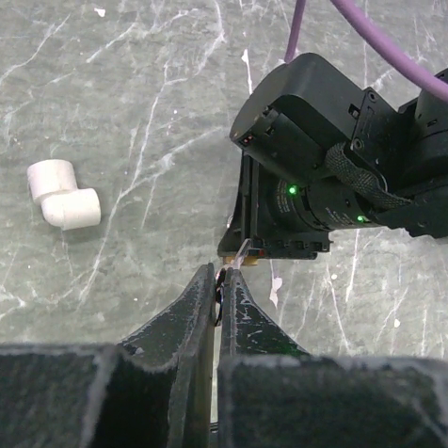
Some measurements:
A gripper closing on the white fitting at (70,204) needs an opening of about 5 centimetres.
The distance between the lens and the white fitting at (70,204) is 34 centimetres.
